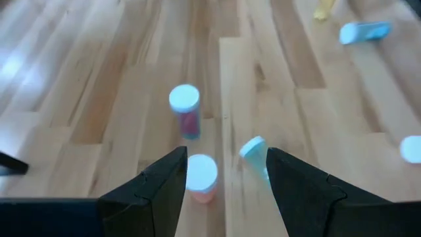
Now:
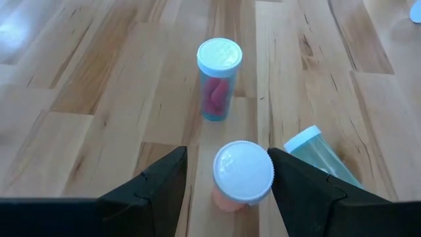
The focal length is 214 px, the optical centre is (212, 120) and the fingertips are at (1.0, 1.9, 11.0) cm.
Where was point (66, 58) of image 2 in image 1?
[76, 102]
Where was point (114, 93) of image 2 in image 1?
[115, 125]
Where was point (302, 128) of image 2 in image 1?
[250, 138]
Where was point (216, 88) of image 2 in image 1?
[186, 119]
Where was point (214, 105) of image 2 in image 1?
[187, 130]
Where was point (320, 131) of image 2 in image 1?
[263, 139]
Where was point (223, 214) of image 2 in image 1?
[199, 205]
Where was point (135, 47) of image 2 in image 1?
[128, 86]
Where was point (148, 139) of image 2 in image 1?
[143, 157]
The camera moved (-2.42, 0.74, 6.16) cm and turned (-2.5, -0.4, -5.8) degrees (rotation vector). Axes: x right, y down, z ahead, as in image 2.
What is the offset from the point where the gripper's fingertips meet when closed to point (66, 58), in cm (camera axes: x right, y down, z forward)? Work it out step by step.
In image 1: (76, 102)
Lens distortion: small
Without the rotation = (76, 102) rotated by (2.5, 0.4, 5.8) degrees = (80, 79)
Parallax in y = 79 - 58 = 21 px
Pixels from centre = 79 - 120 = -41 px
Depth = (focal length * move down - pixels from centre * move ahead) / parallax = (214 * 0.74 - (-41) * 6.16) / 21 = (158.36 - (-252.56)) / 21 = 410.92 / 21 = 19.6 cm
Right of the camera = (x - centre x) * depth / focal length = (66 - 212) * 19.6 / 214 = -13.4 cm
Down from the camera = (y - centre y) * depth / focal length = (58 - 120) * 19.6 / 214 = -5.7 cm
Offset = (right, down, depth) - fingertips = (-13.4, -5.7, 19.6) - (1.0, 1.9, 11.0) = (-14.4, -7.6, 8.6) cm
Would the fingertips close on that exact spot? no
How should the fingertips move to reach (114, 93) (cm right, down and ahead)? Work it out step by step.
In image 1: (115, 125)
Lens distortion: small
Without the rotation = (115, 125) rotated by (2.5, 0.4, 5.8) degrees = (117, 106)
Parallax in y = 106 - 93 = 13 px
Pixels from centre = 106 - 120 = -14 px
Depth = (focal length * move down - pixels from centre * move ahead) / parallax = (214 * 0.74 - (-14) * 6.16) / 13 = (158.36 - (-86.24)) / 13 = 244.6 / 13 = 18.8 cm
Right of the camera = (x - centre x) * depth / focal length = (114 - 212) * 18.8 / 214 = -8.6 cm
Down from the camera = (y - centre y) * depth / focal length = (93 - 120) * 18.8 / 214 = -2.4 cm
Offset = (right, down, depth) - fingertips = (-8.6, -2.4, 18.8) - (1.0, 1.9, 11.0) = (-9.6, -4.3, 7.8) cm
Would the fingertips close on that exact spot? no
